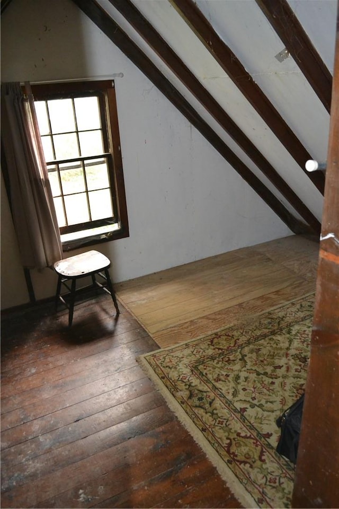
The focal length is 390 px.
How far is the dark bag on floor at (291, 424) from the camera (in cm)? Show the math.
Opposite edges: (303, 393), (294, 464)
Physical size ≈ 36.4 cm
Apparent size = sqrt((303 - 294)^2 + (464 - 393)^2) = 72 px
Depth = focal length * physical size / apparent size = 390 * 36.4 / 72 = 197.2 cm
